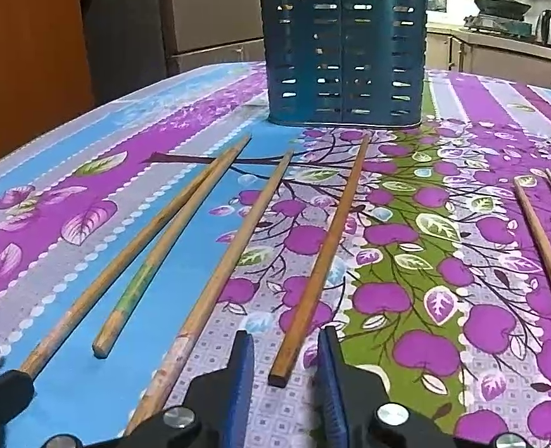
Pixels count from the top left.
The camera sees the spot at (249,192) at a depth of 9.5 in.
The spot at (30,126) is farther from the camera than the spot at (422,146) by 20.0 in.
The distance between the camera and the spot at (7,23) comes out to 26.0 in.
The spot at (45,171) lies at roughly 12.7 in from the camera.
The spot at (272,144) lies at roughly 12.3 in from the camera.
